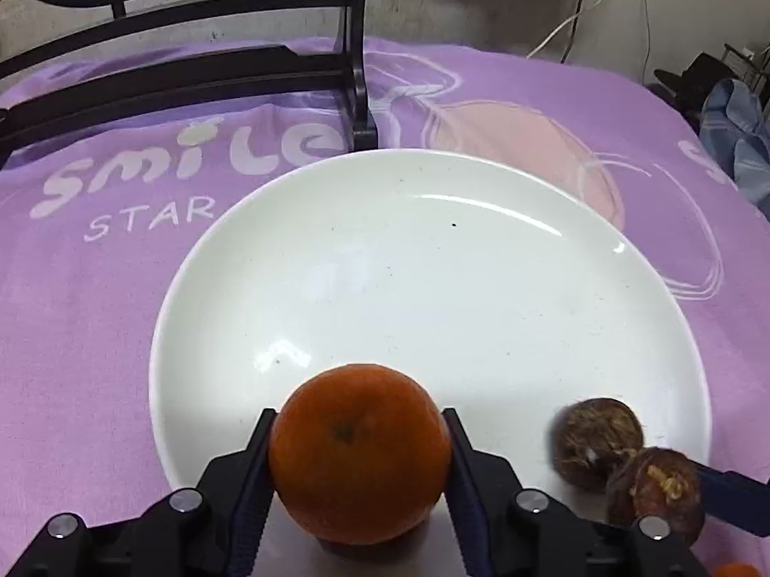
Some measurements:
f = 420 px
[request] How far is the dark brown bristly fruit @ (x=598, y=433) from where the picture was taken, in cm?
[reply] Roughly 14.6 centimetres.
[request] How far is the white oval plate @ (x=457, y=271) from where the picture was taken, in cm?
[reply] Roughly 22.3 centimetres.
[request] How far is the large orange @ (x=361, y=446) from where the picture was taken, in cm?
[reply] Roughly 8.8 centimetres.
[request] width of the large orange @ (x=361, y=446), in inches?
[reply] About 1.7 inches, judging by the image.
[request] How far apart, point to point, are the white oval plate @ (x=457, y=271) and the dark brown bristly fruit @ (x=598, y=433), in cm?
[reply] Best guess: 11.4 centimetres.
